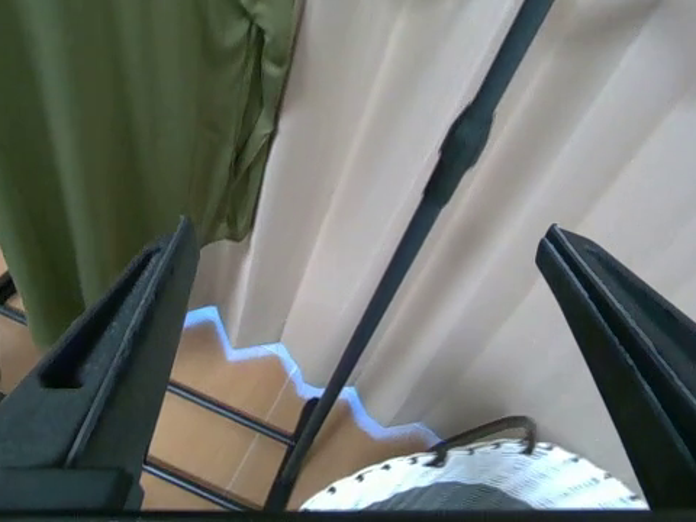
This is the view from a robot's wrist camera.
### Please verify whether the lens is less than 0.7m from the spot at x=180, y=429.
No

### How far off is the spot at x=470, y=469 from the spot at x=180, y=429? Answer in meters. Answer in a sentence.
Taking depth into account, the spot at x=180, y=429 and the spot at x=470, y=469 are 0.578m apart.

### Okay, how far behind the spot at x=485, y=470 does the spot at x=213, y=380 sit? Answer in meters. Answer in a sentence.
The range offset of the spot at x=213, y=380 beyond the spot at x=485, y=470 is 0.397m.

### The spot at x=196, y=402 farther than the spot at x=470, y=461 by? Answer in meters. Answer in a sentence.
The range offset of the spot at x=196, y=402 beyond the spot at x=470, y=461 is 0.377m.

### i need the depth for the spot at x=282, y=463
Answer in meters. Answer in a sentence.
The range from the camera to the spot at x=282, y=463 is 0.897m.

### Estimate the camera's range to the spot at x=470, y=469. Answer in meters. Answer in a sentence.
By my estimate, the spot at x=470, y=469 is 0.573m from the camera.

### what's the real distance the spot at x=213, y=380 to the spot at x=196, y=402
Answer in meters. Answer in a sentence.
The estimated distance from the spot at x=196, y=402 to the spot at x=213, y=380 is 0.058m.

